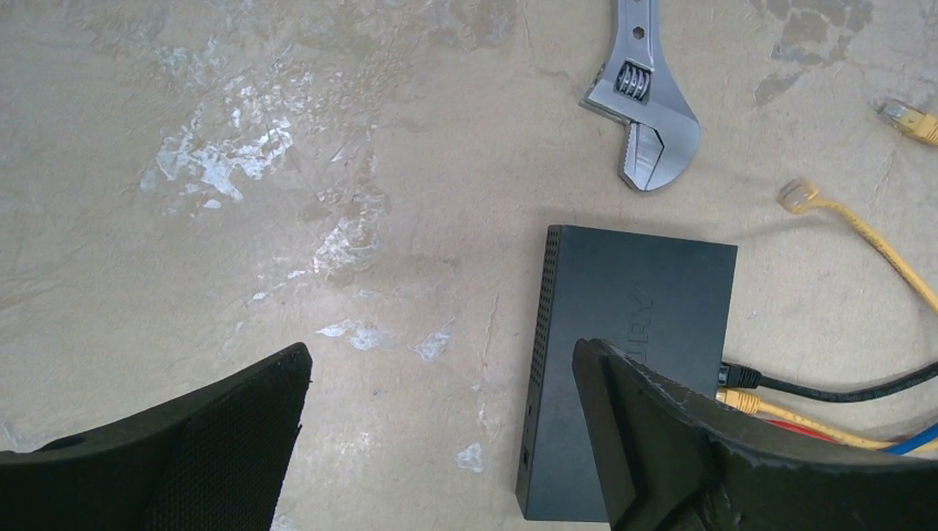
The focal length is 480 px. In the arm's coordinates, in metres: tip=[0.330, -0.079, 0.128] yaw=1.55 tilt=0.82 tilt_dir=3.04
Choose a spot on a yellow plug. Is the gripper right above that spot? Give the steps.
Yellow plug: pixel (909, 121)
Spot straight below the gripper: (440, 308)
Error right in the picture ≈ 0.279 m
Error up in the picture ≈ 0.112 m
Picture right, in the arm's axes = (cos(yaw), sin(yaw)) = (cos(1.55), sin(1.55)) = (0.021, 1.000)
Picture up, in the arm's axes = (-sin(yaw), cos(yaw)) = (-1.000, 0.021)
Move = error right · picture right + error up · picture up = 0.279 · (0.021, 1.000) + 0.112 · (-1.000, 0.021) = (-0.106, 0.281) m
Target = tip + move = (0.330, -0.079) + (-0.106, 0.281) = (0.224, 0.202) m
Distance to move = √((-0.106)² + 0.281²) = 0.300 m
Lined up (within 0.02 m)? 0.300 ≥ 0.02, so no
